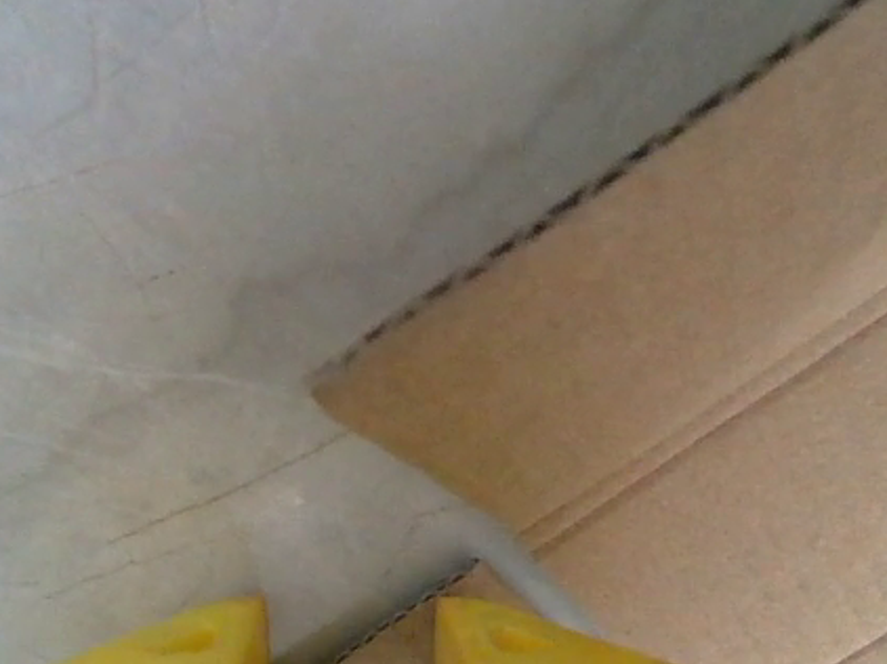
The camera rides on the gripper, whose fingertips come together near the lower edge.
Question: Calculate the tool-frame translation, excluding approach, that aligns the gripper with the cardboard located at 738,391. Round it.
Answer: It's 4 centimetres right and 3 centimetres up in the gripper's frame.

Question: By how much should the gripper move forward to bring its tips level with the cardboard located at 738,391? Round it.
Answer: Roughly 1 centimetre ahead of the tips.

